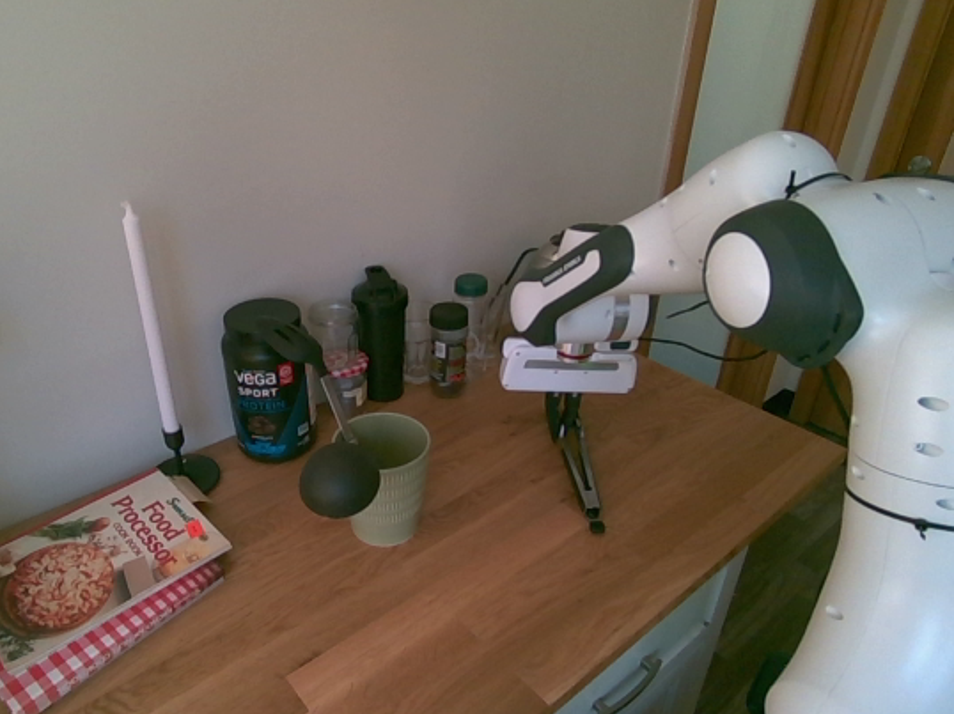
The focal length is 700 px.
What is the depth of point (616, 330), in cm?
86.5
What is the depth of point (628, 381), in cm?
103.5
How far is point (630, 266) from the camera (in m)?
0.69
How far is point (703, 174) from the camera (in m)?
0.61
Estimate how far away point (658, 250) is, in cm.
66.7
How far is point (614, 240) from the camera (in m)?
0.70
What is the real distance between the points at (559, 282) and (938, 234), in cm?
37.1
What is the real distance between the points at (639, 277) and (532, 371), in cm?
35.3
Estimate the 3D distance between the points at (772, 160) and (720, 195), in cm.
4.5
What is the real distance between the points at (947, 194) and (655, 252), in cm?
23.1
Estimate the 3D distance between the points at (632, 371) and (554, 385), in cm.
11.3
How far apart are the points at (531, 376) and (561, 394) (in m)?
0.06
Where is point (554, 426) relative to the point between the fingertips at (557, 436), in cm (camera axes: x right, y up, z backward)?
-1.1, 1.9, 2.3
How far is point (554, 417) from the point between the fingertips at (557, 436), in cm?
4.7
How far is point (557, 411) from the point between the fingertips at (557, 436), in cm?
5.6
